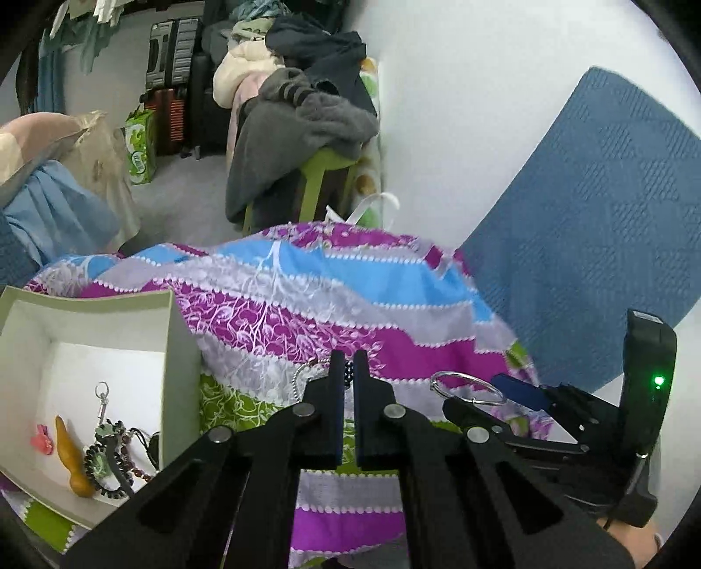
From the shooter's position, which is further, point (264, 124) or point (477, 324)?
point (264, 124)

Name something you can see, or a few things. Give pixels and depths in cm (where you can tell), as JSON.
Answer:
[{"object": "blue textured mat", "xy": [591, 241]}, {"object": "open pale box", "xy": [175, 350], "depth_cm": 15.3}, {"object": "small metal clasp", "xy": [102, 395]}]

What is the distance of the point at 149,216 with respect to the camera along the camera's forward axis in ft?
2.805

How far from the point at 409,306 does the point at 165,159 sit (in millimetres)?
1522

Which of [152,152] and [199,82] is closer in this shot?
[199,82]

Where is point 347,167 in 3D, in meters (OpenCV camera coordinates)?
(0.002, -0.358, 0.739)

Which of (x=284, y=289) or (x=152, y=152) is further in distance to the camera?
(x=152, y=152)

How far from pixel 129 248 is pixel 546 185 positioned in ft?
3.839

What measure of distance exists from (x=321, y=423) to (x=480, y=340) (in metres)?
0.345

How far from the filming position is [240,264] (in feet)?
1.013

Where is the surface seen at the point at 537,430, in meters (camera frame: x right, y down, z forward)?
(0.277, 0.206, 0.278)

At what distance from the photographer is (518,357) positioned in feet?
1.069

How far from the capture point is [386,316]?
0.321 m

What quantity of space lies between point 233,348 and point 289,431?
0.693 ft

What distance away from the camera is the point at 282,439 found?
0.063 meters

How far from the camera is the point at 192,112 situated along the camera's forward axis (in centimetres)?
96.2

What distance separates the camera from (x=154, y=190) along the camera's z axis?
3.147 ft

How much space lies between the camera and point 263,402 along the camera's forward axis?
0.743 ft
